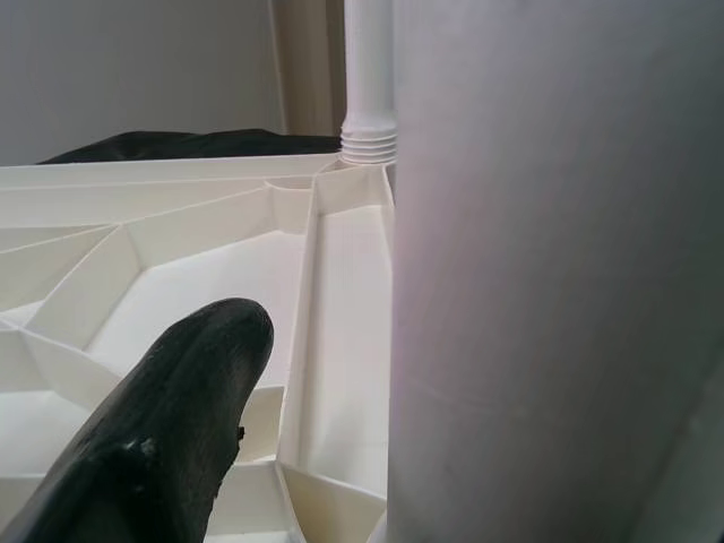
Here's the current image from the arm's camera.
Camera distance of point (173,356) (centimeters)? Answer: Approximately 7.1 cm.
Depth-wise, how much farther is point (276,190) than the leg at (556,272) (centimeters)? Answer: My estimate is 27.9 cm.
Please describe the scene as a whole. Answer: A white panel divided into hollow compartments by raised ribs occupies the left and centre of the view, with a slim white post rising from its far edge. A large, pale, blurred upright form fills the right side, and a dark gripper finger extends from the lower left. Behind the panel are a dark object, a plain grey surface and a brownish vertical strip.
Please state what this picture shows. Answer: The picture shows a close view of a white, ribbed plastic-looking structure with upright white posts, with a dark gripper finger in the foreground.
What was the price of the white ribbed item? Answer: The price cannot be determined from the photo.
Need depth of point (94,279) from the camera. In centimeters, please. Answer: The camera is 24.9 cm from point (94,279).
